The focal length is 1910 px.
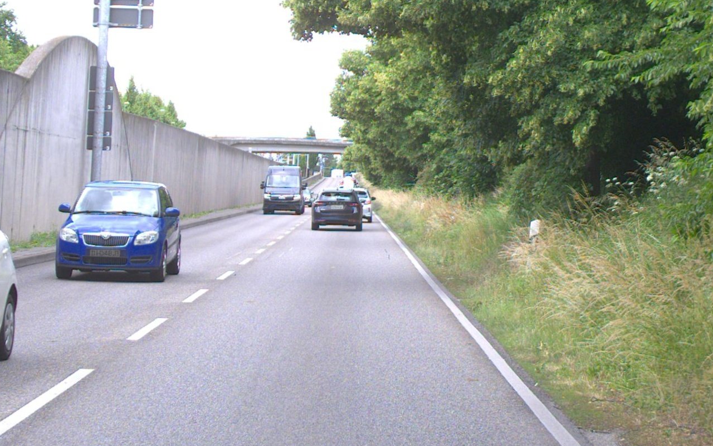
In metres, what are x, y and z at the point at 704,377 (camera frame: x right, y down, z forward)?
(2.52, 1.11, 13.84)

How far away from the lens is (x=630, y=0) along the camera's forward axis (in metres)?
27.6

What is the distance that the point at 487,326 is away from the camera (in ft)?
73.5

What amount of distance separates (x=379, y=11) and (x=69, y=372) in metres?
15.2

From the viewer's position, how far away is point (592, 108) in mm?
27596

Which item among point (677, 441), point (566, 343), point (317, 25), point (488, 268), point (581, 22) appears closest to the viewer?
point (677, 441)

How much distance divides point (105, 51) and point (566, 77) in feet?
67.0

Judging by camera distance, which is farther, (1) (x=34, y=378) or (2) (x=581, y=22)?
(2) (x=581, y=22)

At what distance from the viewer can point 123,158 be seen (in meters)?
46.4

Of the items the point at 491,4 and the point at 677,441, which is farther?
the point at 491,4

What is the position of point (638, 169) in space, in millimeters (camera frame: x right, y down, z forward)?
(5136, -972, 34832)

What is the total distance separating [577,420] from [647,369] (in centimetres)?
239

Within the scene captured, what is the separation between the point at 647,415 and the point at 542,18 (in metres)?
19.7

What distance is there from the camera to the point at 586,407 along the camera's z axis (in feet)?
44.9

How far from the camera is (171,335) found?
20084mm

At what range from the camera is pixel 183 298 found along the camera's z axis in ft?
88.0

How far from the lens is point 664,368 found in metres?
14.4

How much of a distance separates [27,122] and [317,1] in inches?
320

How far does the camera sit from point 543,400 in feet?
46.8

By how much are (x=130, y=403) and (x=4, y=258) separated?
1.85m

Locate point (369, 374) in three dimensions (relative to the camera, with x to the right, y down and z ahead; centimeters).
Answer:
(11, 126, 1598)

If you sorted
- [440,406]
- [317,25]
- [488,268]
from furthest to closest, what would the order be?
[488,268], [317,25], [440,406]

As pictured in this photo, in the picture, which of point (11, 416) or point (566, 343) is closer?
point (11, 416)
